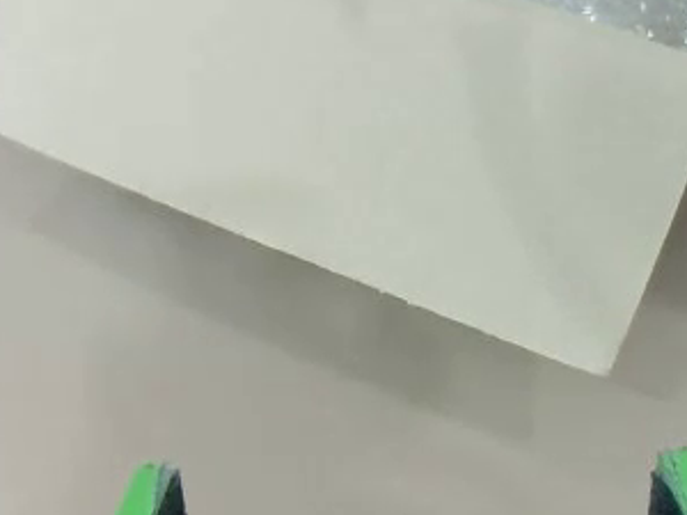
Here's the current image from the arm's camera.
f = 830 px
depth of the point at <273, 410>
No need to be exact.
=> 394 millimeters.
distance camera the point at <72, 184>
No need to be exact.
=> 442 millimeters.
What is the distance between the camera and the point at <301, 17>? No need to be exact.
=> 330 millimeters.
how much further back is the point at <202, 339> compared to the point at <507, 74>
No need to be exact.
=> 103 millimeters.
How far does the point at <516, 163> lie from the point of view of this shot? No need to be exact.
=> 312 millimeters.
